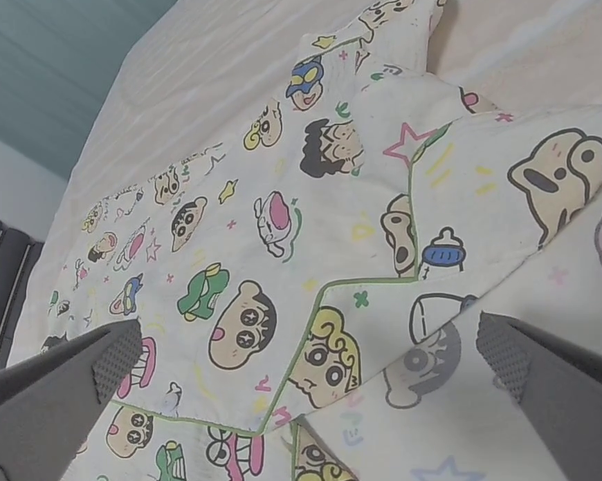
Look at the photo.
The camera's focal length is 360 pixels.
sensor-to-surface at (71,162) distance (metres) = 2.0
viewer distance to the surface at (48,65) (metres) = 1.4
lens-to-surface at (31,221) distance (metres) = 1.9
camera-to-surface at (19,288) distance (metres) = 1.7
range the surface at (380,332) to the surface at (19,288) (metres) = 2.2
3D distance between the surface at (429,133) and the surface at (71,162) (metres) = 2.5
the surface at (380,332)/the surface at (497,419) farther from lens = surface at (380,332)
